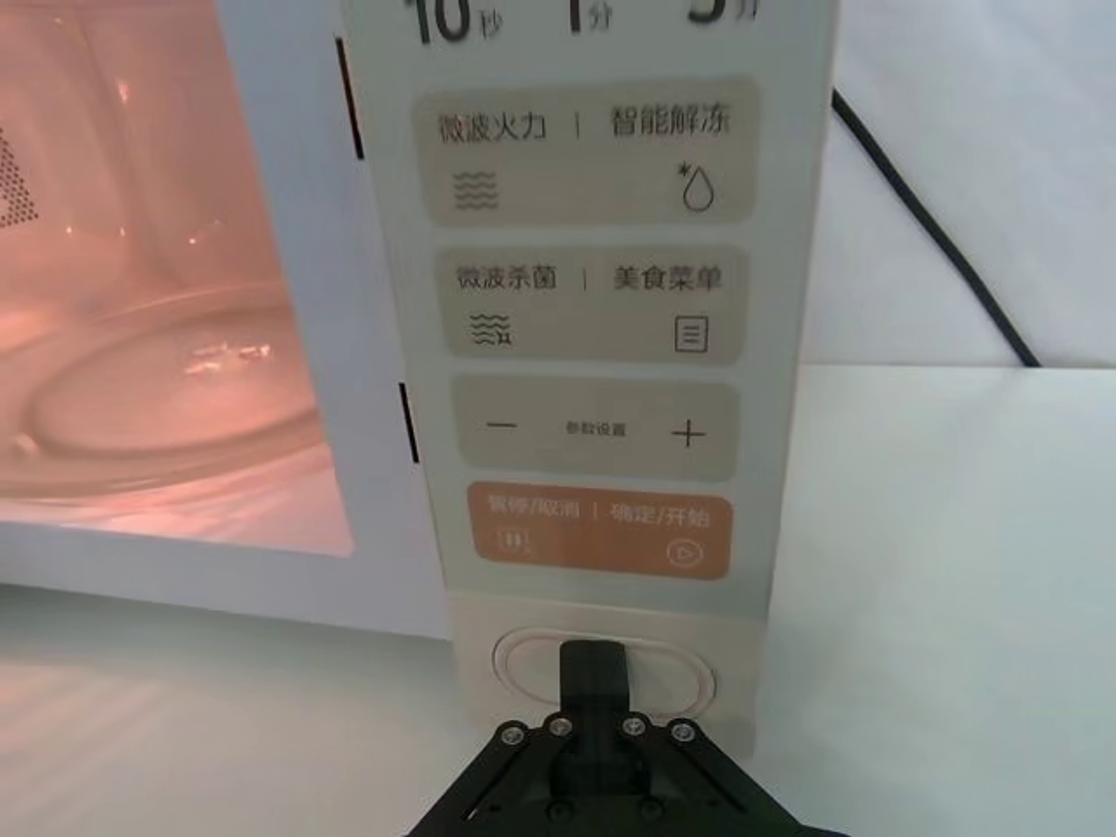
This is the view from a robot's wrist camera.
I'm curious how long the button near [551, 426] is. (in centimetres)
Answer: About 5.8 centimetres.
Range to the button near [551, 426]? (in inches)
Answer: Somewhere near 5.6 inches.
